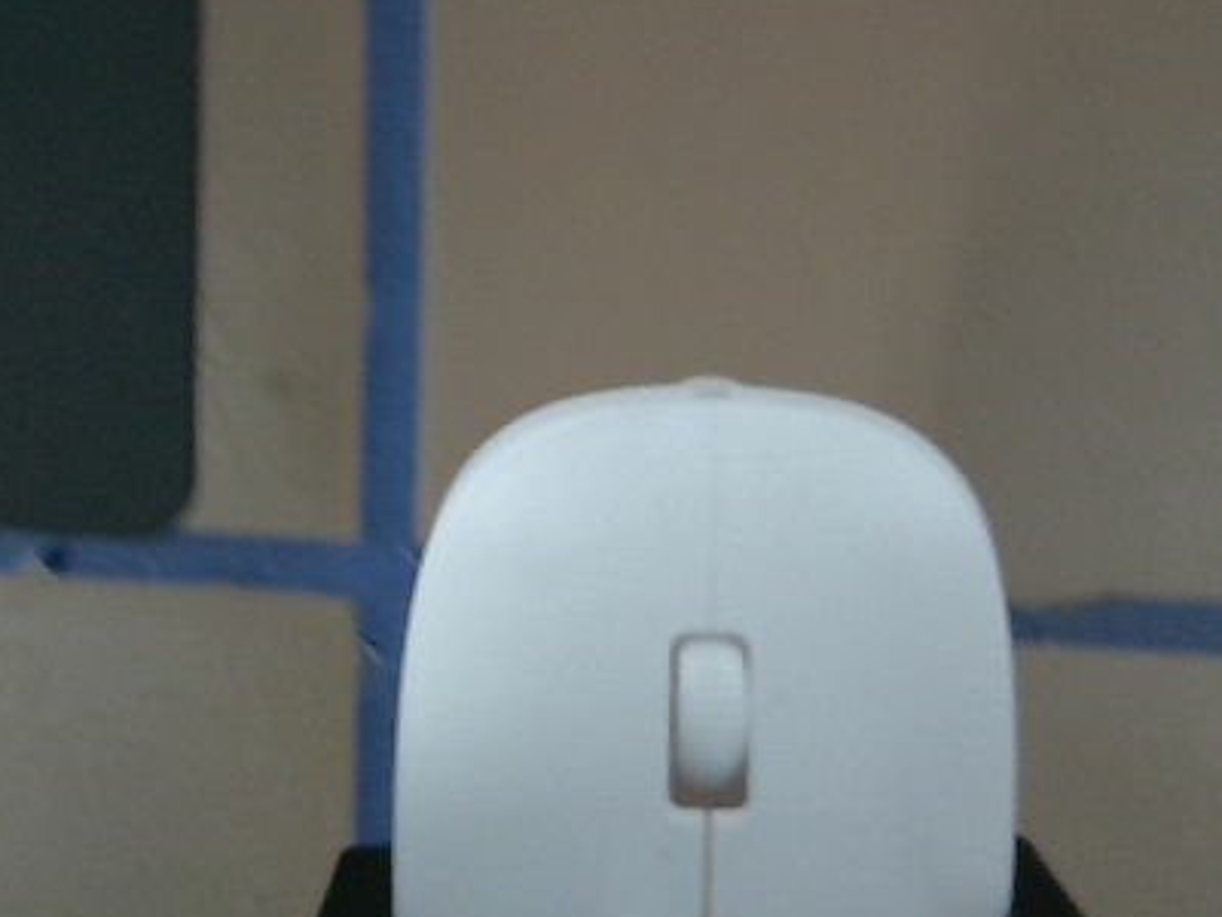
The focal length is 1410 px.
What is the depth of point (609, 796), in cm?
13.6
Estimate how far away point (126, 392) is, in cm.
23.9
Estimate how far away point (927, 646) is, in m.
0.14
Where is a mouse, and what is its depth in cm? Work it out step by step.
Position in the image: (704, 738)
Edges: (398, 756), (1012, 756)
Size in pixels = 1012 - 398 = 614 px
True size: about 5.9 cm
Depth = focal length * true size / size in pixels = 1410 * 5.9 / 614 = 13.5 cm
